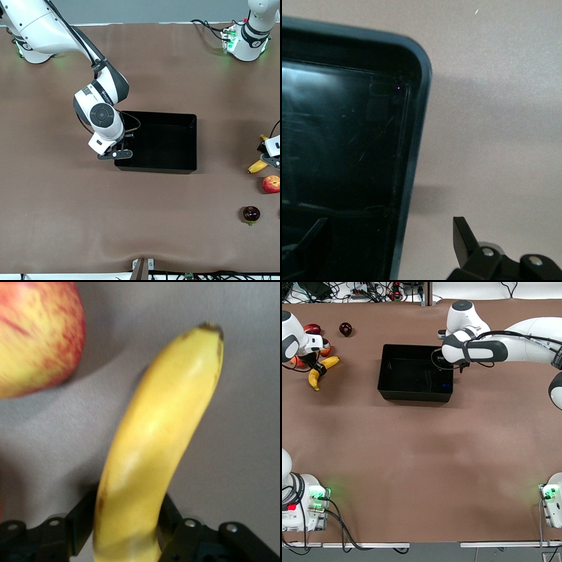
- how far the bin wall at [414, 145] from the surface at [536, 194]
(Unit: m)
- 0.168 meters
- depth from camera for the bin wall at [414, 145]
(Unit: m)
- 0.086 meters
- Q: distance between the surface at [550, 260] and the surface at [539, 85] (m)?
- 0.134 meters
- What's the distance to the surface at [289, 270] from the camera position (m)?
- 0.088 meters
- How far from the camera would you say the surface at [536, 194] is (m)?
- 0.208 meters
